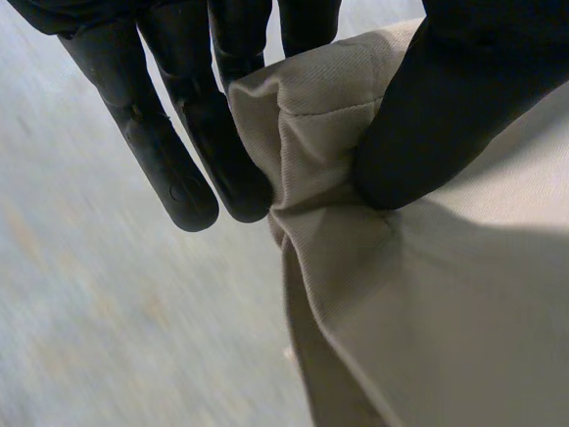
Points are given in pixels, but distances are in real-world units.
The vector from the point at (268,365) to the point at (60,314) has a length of thirty centimetres.
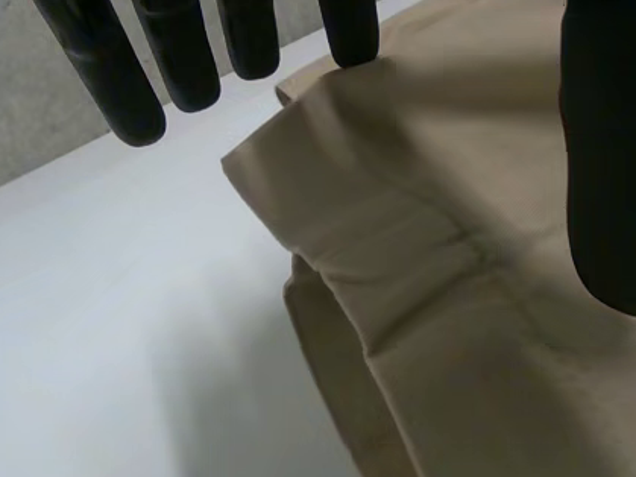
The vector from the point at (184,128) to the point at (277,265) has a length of thirty-one centimetres.
